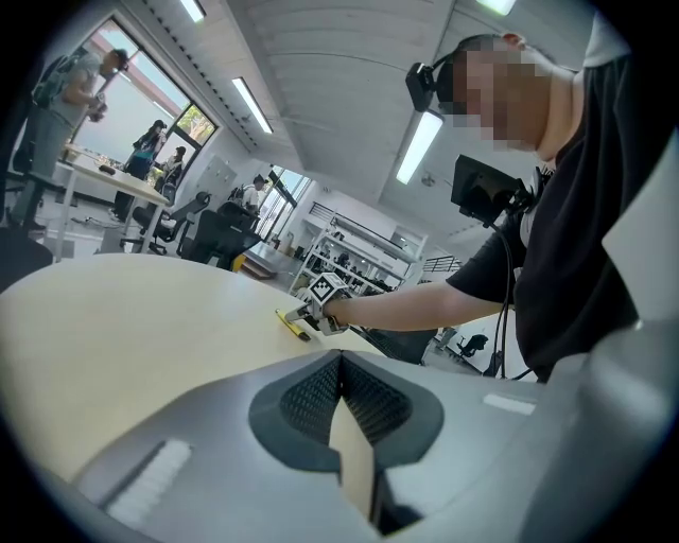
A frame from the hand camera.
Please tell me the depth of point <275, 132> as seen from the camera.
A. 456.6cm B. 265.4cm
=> B
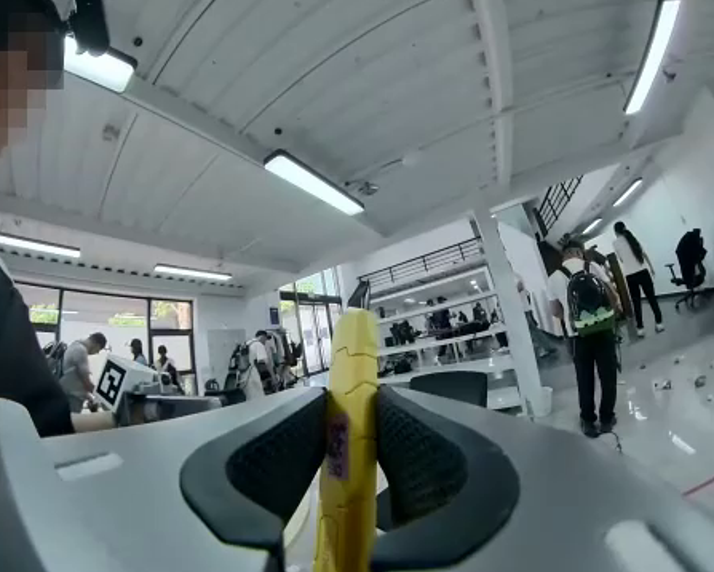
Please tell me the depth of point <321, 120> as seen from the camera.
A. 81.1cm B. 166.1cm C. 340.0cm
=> B
